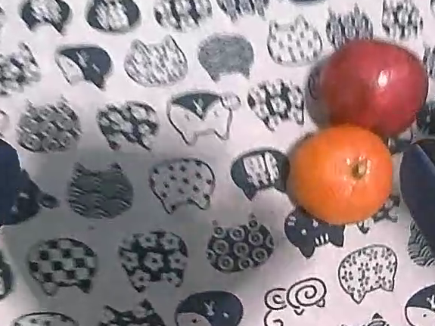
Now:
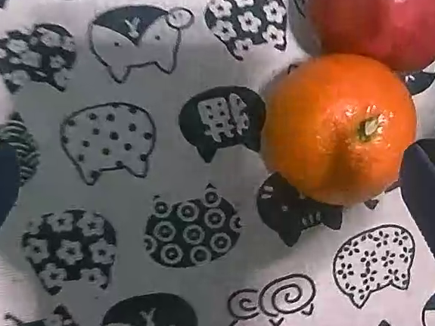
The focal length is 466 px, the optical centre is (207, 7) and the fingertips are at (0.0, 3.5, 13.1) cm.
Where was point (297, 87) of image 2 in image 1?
[312, 146]
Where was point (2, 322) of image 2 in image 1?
[103, 312]
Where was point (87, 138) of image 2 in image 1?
[167, 182]
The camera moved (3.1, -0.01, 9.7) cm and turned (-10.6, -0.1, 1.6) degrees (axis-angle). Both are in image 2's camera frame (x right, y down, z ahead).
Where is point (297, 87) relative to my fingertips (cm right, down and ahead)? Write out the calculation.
Match in image 1: (312, 146)
Lens distortion: too large to triangulate
Depth ≈ 17.3 cm
Right of the camera = (x - centre x) · depth / focal length = (297 - 207) · 17.3 / 466 = 3.3 cm
Down from the camera = (y - centre y) · depth / focal length = (87 - 7) · 17.3 / 466 = 3.0 cm
From the fingertips = (right, down, depth) - fingertips = (3.3, 3.0, 17.3) - (0.0, 3.5, 13.1) = (3.3, -0.5, 4.2) cm
Between the fingers? no
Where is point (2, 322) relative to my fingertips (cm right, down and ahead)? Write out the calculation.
Match in image 1: (103, 312)
Lens distortion: too large to triangulate
Depth ≈ 14.6 cm
Right of the camera ≈ -8.5 cm
Down from the camera ≈ 13.0 cm
From the fingertips = (right, down, depth) - fingertips = (-8.5, 13.0, 14.6) - (0.0, 3.5, 13.1) = (-8.5, 9.5, 1.5) cm
Between the fingers? no
